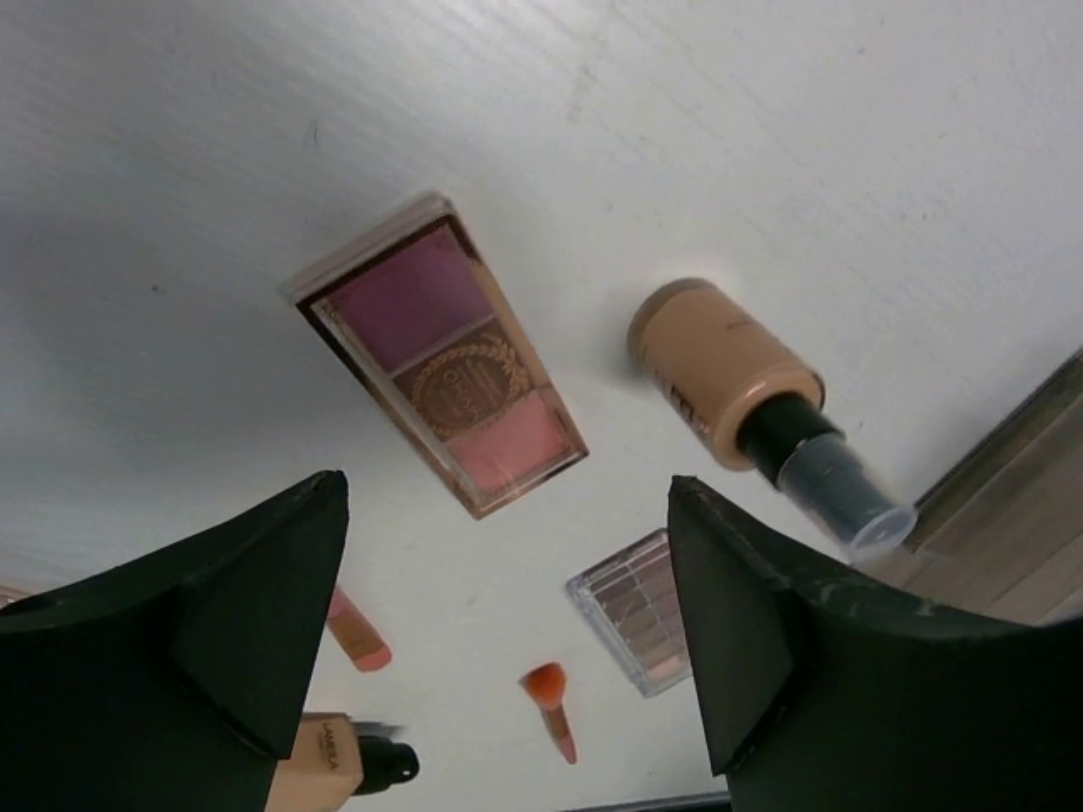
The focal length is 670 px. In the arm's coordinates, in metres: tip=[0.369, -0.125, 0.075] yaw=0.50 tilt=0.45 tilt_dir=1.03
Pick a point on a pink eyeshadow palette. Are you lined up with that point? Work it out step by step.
Pink eyeshadow palette: pixel (408, 305)
Spot straight below the gripper: (440, 366)
Gap right in the picture: about -0.006 m
Gap up in the picture: about 0.022 m
Picture right, in the arm's axes = (cos(yaw), sin(yaw)) = (cos(0.50), sin(0.50)) = (0.878, 0.479)
Picture up, in the arm's axes = (-sin(yaw), cos(yaw)) = (-0.479, 0.878)
Move = gap right * picture right + gap up * picture up = -0.006 * (0.878, 0.479) + 0.022 * (-0.479, 0.878) = (-0.016, 0.016) m
Target = tip + move = (0.369, -0.125) + (-0.016, 0.016) = (0.353, -0.109) m
Length of the move = sqrt((-0.016)^2 + 0.016^2) = 0.023 m
Lined up (within 0.02 m)? 0.023 >= 0.02, so no
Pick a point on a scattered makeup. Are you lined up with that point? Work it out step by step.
Scattered makeup: pixel (735, 381)
Spot straight below the gripper: (440, 366)
Gap right in the picture: about 0.069 m
Gap up in the picture: about 0.003 m
Picture right, in the arm's axes = (cos(yaw), sin(yaw)) = (cos(0.50), sin(0.50)) = (0.878, 0.479)
Picture up, in the arm's axes = (-sin(yaw), cos(yaw)) = (-0.479, 0.878)
Move = gap right * picture right + gap up * picture up = 0.069 * (0.878, 0.479) + 0.003 * (-0.479, 0.878) = (0.059, 0.036) m
Target = tip + move = (0.369, -0.125) + (0.059, 0.036) = (0.428, -0.089) m
Length of the move = sqrt(0.059^2 + 0.036^2) = 0.069 m
Lined up (within 0.02 m)? 0.069 >= 0.02, so no
